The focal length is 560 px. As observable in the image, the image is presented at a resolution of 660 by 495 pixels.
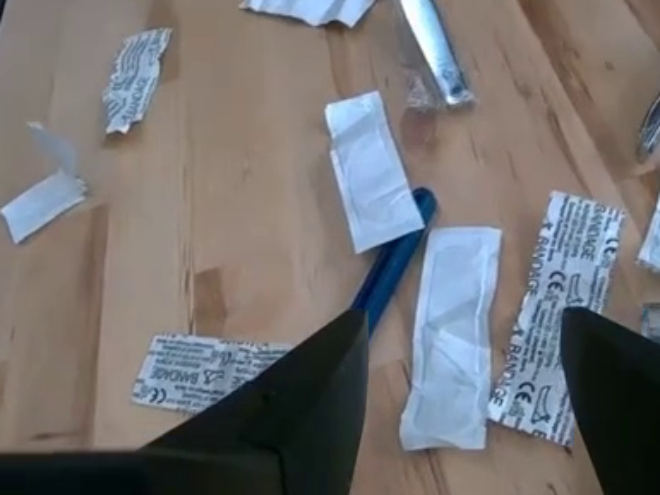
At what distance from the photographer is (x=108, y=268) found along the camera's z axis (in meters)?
0.269

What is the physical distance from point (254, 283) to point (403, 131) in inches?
3.65

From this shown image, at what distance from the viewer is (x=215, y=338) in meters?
0.232

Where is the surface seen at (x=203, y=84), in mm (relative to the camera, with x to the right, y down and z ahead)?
(-66, -87, 309)

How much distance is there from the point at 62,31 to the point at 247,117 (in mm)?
176

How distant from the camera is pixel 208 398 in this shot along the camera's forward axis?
8.61 inches

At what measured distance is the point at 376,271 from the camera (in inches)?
8.31

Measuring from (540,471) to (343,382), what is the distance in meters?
0.115

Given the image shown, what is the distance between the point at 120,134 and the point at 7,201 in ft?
0.219

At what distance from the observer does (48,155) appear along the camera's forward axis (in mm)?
324

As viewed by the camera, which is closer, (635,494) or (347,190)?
(635,494)

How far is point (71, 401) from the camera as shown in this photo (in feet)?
0.795

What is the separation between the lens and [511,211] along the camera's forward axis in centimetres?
21.0

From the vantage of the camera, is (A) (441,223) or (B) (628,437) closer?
(B) (628,437)

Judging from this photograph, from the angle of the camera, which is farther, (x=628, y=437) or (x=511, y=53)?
(x=511, y=53)

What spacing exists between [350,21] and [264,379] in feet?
0.823

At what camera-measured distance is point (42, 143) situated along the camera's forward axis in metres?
0.327

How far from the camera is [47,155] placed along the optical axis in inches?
12.77

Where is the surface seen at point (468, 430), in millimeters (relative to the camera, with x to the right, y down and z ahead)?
(44, 57, 170)

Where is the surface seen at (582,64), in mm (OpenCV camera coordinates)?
(111, -81, 230)

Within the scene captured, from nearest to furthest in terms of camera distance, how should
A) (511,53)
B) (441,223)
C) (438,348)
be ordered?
1. (438,348)
2. (441,223)
3. (511,53)

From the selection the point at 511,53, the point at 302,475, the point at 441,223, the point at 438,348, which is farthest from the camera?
the point at 511,53
